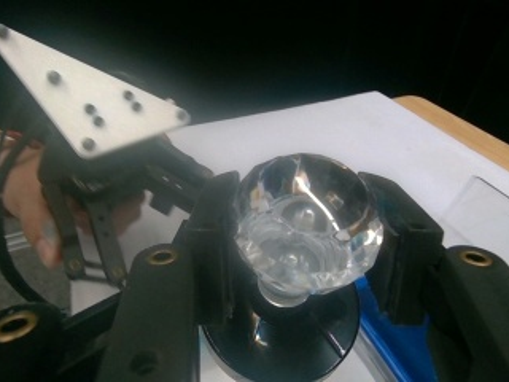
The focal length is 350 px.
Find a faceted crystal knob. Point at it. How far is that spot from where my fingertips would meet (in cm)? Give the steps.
Where the fingertips would meet: at (297, 210), depth ≈ 11.2 cm
Faceted crystal knob: at (309, 234), depth ≈ 8.1 cm
Forward = object depth - fingertip depth = 8.1 - 11.2 = -3.1 cm
Right of the fingertips ≈ 0.0 cm
Down from the fingertips ≈ 0.4 cm
Straight-line distance = √(forward² + right² + down²) = √((-3.1)² + 0.0² + 0.4²) = 3.1 cm
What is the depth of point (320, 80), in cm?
130.1
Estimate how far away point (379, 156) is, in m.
0.44
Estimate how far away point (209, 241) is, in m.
0.08
